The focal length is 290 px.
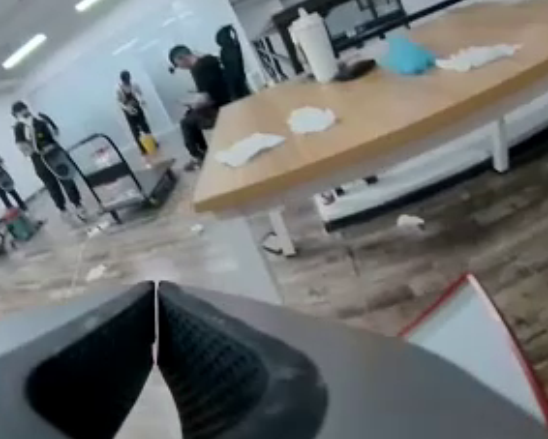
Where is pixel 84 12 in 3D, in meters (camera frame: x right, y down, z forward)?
(-3.386, -3.913, 3.831)

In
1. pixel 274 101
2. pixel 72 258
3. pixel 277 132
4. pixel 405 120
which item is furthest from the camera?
pixel 72 258

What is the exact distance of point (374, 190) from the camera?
4.972 feet

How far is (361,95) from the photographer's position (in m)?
0.621

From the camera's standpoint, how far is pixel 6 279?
2.078 metres

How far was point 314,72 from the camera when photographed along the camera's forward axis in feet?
2.718

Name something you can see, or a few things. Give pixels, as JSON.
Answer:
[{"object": "lid", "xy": [481, 347]}]

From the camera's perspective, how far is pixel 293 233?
5.307 ft

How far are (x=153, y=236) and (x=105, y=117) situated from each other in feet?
13.256

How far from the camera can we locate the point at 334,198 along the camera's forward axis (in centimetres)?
150.6

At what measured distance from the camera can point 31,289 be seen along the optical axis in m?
1.847

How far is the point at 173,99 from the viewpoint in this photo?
16.359 feet

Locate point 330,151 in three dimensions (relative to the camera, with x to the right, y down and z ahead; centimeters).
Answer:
(8.9, -10.1, 46.9)

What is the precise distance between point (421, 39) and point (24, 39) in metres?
6.562

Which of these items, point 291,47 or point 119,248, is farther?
point 119,248

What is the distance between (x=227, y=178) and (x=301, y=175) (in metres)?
0.129

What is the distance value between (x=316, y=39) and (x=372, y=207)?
0.893 m

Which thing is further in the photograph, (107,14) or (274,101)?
(107,14)
